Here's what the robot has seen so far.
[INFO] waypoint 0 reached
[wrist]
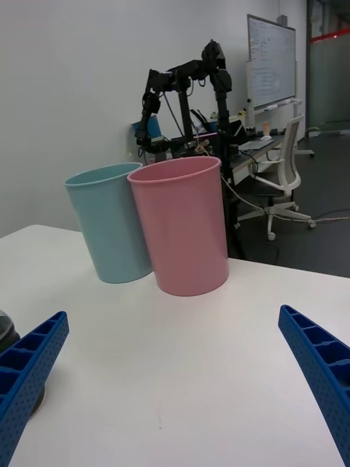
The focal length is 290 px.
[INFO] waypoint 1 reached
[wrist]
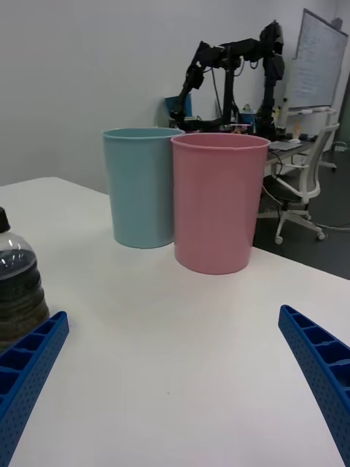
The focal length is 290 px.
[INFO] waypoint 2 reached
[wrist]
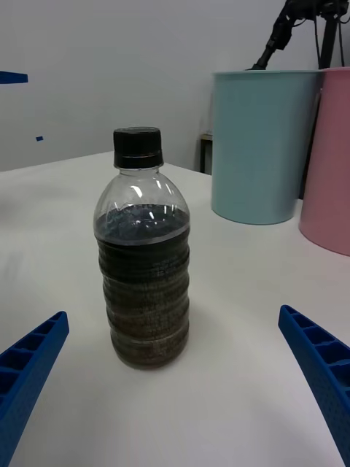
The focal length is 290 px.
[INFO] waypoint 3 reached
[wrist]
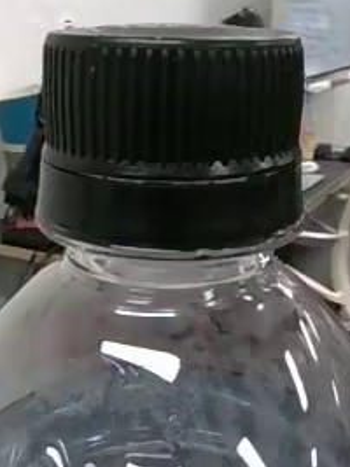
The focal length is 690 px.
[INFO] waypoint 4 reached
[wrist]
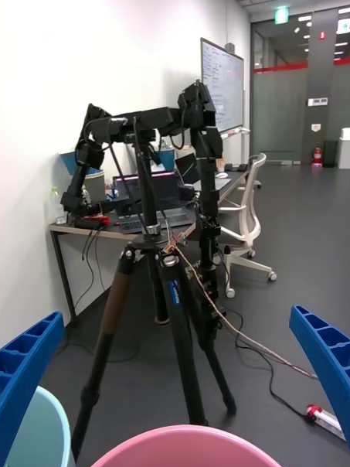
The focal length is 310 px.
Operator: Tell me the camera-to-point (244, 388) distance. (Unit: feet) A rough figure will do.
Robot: ~5ft
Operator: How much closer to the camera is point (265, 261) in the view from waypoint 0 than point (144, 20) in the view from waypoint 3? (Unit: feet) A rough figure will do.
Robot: 2ft
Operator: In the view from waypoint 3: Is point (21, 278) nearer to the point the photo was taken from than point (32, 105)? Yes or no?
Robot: No
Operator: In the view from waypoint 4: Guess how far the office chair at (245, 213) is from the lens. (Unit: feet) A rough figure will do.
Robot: ~7ft
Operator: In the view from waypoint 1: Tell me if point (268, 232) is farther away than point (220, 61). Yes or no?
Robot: Yes
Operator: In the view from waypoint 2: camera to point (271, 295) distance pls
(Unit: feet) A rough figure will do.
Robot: ~1ft
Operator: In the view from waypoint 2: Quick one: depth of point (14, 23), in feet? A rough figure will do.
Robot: ~4ft
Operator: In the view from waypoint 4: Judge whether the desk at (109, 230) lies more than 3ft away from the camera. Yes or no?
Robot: Yes
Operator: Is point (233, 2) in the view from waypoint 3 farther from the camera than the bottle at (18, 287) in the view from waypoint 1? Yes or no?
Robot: Yes
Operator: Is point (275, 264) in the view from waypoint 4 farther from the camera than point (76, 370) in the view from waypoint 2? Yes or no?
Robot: Yes
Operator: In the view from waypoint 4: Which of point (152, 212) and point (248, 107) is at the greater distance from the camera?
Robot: Point (248, 107)
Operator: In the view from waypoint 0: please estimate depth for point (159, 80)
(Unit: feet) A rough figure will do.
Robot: ~3ft
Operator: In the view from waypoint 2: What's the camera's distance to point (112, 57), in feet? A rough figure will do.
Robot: ~5ft
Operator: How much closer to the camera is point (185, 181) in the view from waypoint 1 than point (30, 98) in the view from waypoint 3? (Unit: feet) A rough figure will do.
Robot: 5ft
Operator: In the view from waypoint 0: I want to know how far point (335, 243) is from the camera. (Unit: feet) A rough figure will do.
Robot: ~7ft
